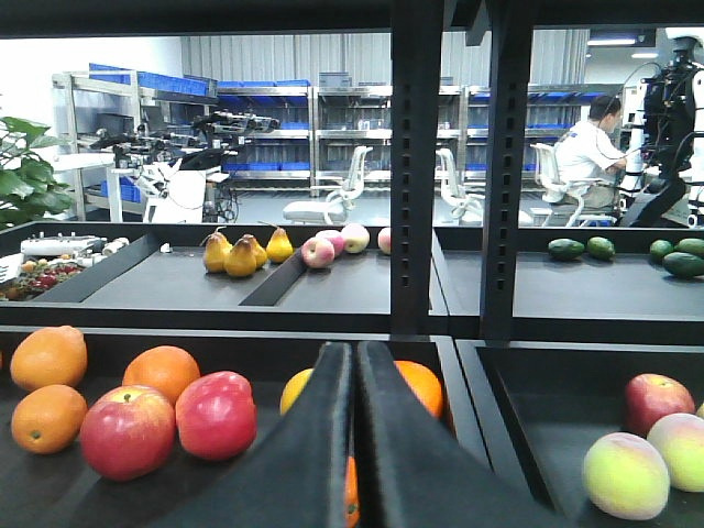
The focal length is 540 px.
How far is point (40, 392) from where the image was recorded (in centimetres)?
62.9

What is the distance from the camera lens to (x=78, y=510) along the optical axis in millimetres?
529

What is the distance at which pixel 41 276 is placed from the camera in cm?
119.9

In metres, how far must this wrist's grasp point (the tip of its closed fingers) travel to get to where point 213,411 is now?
0.499

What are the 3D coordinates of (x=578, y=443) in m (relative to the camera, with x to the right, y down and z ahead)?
(0.260, 0.230, 0.643)

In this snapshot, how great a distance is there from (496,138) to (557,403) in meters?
0.361

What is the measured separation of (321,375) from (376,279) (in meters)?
1.172

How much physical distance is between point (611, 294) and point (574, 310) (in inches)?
6.10

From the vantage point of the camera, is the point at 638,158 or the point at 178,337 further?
the point at 638,158

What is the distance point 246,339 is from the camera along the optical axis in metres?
0.783

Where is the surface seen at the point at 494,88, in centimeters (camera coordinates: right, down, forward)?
(18.0, -20.4, 70.6)

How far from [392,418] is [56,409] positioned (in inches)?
25.42

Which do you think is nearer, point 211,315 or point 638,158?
point 211,315

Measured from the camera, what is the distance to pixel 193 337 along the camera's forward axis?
2.581ft

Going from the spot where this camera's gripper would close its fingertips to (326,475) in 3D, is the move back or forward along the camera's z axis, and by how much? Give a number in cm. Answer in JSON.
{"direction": "back", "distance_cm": 5.1}

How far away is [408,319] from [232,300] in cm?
48.2

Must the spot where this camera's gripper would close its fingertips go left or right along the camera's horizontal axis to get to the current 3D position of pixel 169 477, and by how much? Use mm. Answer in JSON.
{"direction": "left", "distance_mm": 195}

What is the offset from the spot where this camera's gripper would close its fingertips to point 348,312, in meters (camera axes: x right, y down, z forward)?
(-0.011, 0.076, 0.751)

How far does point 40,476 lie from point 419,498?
25.76 inches

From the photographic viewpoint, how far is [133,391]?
59.4cm

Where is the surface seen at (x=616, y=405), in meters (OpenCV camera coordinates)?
(0.343, 0.208, 0.725)

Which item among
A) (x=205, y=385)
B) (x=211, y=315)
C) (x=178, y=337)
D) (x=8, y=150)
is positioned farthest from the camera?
(x=8, y=150)

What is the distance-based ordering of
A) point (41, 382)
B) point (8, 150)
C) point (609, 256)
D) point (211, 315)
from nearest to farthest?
1. point (41, 382)
2. point (211, 315)
3. point (609, 256)
4. point (8, 150)

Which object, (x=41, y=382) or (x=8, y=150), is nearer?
(x=41, y=382)

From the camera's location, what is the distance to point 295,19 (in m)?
1.016

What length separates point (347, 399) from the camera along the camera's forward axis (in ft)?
0.303

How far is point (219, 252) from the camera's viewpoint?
4.313ft
